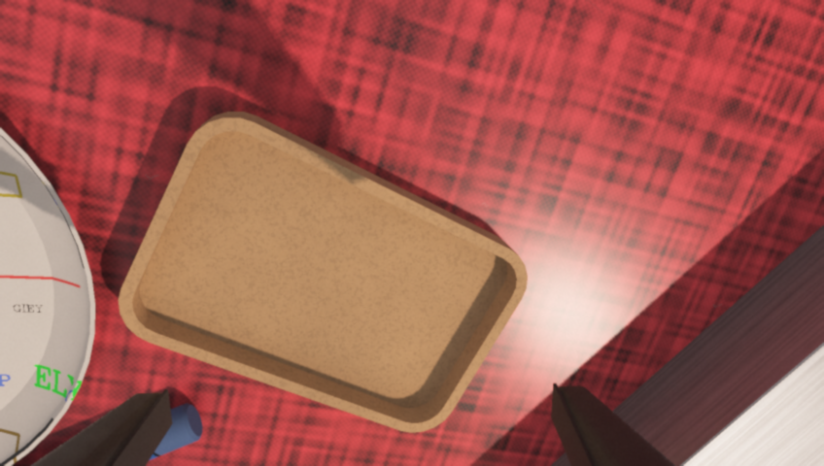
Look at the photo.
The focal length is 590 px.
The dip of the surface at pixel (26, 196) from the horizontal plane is 29 deg.
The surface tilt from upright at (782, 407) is 90 deg.
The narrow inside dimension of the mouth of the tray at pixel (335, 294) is 64 mm.
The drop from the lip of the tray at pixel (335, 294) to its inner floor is 9 mm.
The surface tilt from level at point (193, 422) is 89 deg.
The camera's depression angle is 68 deg.
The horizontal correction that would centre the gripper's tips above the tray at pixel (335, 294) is 2 mm.
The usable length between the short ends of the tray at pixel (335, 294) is 103 mm.
